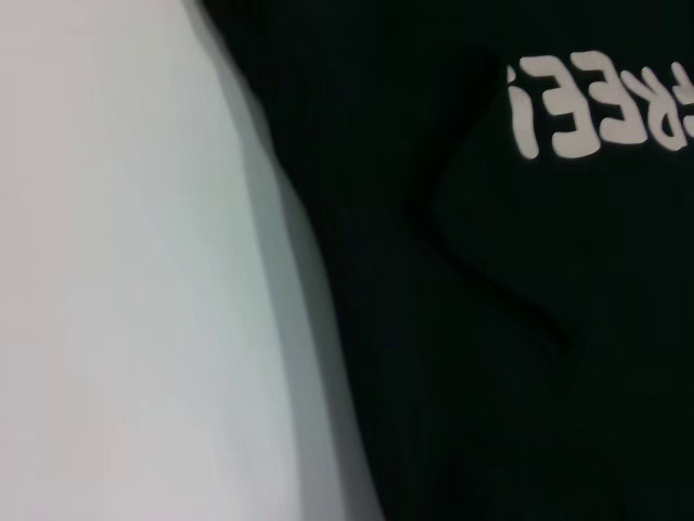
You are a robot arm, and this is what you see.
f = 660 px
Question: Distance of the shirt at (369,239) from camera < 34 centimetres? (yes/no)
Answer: yes

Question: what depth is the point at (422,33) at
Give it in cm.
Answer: Somewhere near 28.1 centimetres.

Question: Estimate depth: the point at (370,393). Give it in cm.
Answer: 20.6 centimetres.

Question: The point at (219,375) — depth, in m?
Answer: Roughly 0.190 metres from the viewpoint.

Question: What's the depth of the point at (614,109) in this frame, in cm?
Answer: It's 33.6 centimetres away.

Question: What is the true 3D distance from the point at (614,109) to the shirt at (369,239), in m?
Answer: About 0.184 metres apart.

